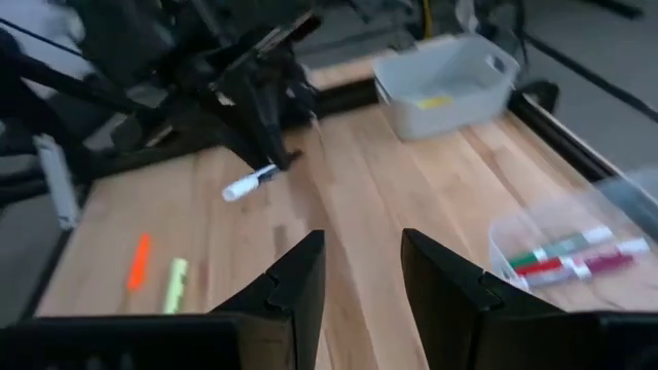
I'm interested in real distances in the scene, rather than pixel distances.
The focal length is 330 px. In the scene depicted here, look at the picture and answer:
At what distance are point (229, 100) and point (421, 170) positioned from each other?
320mm

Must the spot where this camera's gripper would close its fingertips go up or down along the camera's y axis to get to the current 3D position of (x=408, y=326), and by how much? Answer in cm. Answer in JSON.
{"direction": "down", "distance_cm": 12.4}

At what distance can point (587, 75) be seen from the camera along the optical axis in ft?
6.586

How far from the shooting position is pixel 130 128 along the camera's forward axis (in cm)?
25.0

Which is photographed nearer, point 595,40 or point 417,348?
point 417,348

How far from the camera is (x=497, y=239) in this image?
38.3 cm

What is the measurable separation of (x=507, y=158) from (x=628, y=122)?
1.759 metres

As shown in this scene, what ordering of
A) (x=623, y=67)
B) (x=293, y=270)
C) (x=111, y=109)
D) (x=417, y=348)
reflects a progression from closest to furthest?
(x=293, y=270) < (x=417, y=348) < (x=111, y=109) < (x=623, y=67)

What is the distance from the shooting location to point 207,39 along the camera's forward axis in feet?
0.735

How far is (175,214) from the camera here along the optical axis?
50.9 centimetres

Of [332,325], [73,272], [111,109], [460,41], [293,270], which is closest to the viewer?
[293,270]

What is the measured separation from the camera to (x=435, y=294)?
77 millimetres

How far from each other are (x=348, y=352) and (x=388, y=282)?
0.086 metres

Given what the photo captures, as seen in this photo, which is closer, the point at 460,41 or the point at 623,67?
the point at 460,41

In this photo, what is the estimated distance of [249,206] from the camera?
1.618 feet

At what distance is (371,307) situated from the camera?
1.166 feet

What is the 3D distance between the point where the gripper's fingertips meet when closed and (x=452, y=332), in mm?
44

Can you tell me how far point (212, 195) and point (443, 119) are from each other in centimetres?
37.9

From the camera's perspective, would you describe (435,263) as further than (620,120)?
No

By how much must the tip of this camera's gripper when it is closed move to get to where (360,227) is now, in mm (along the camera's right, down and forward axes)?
(20, 36, 322)

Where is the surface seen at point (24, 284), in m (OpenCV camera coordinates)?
(-0.440, 0.139, 0.464)

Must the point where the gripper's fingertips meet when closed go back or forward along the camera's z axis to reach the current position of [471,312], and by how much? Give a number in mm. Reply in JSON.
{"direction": "back", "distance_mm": 48}

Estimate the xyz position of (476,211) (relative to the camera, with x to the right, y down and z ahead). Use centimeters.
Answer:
(17.6, 3.3, 41.7)

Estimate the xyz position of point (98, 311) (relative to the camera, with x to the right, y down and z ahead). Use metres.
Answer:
(-0.298, 0.158, 0.411)

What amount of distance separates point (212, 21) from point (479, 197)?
363 mm

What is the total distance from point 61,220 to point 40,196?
0.128 metres

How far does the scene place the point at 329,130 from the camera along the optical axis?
589 mm
